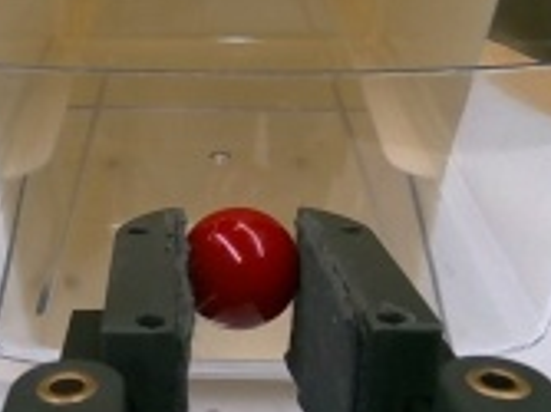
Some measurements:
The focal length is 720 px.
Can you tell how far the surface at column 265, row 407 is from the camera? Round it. Around 0.26 m.
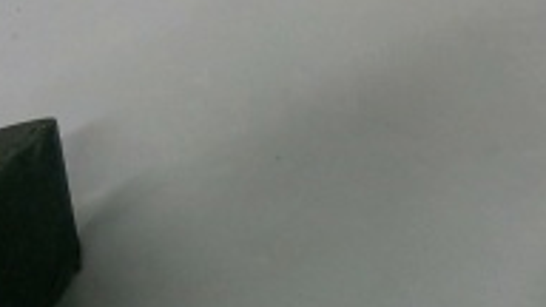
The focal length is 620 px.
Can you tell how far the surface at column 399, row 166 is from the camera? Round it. Around 0.10 m.
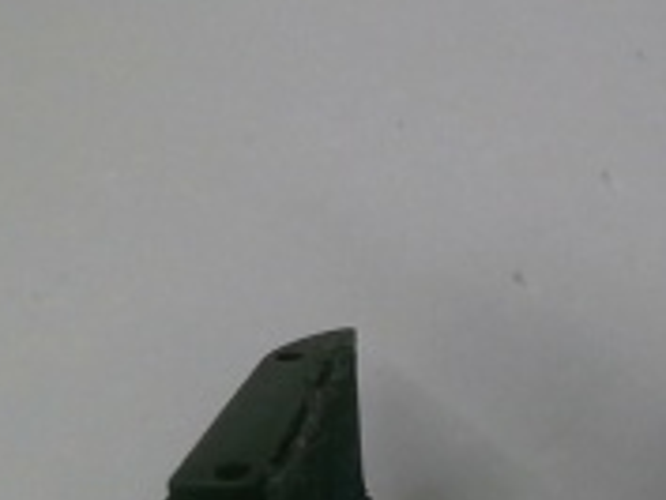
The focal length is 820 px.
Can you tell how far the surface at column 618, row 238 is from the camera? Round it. Around 0.15 m.
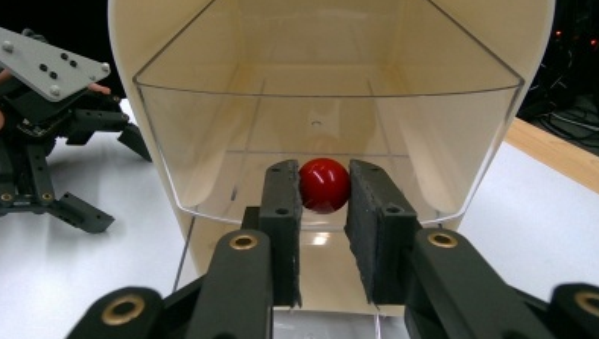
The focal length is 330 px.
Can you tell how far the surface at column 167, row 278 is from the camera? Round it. Around 0.23 m.
